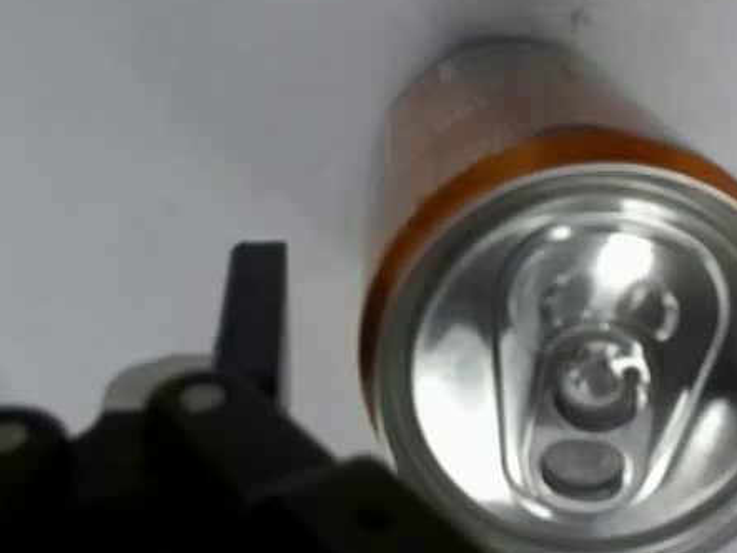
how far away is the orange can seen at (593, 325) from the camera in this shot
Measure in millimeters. 150 mm, roughly.
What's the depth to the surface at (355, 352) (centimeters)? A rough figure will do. 26 cm, roughly.
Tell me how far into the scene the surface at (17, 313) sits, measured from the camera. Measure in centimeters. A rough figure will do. 26 cm from the camera.
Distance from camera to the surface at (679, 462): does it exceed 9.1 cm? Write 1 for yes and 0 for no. 1
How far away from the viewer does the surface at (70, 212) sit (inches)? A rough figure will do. The depth is 10 in.
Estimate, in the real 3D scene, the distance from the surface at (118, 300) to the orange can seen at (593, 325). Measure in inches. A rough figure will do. Roughly 5 in.
